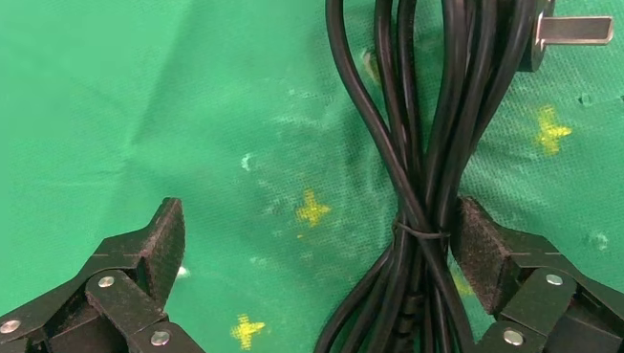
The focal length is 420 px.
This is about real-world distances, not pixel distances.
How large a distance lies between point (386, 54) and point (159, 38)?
0.318 feet

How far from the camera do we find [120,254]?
11.5 centimetres

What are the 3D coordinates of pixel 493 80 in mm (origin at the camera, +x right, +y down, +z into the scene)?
(56, -30, 132)

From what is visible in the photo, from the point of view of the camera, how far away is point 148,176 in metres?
0.184

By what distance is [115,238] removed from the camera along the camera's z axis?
0.406 ft

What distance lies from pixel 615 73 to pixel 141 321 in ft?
0.552

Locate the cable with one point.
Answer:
[422, 145]

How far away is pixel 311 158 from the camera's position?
0.558 ft

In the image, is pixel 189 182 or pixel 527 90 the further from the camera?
pixel 189 182

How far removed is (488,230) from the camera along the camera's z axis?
13.2 centimetres

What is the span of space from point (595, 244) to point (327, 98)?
11.3cm

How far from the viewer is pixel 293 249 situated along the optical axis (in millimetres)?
175

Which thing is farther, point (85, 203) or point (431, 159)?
point (85, 203)

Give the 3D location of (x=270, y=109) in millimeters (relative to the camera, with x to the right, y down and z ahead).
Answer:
(-17, -27, 171)

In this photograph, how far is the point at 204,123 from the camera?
0.580 feet

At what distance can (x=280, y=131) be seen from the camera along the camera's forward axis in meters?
0.171

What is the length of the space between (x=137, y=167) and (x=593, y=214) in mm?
184
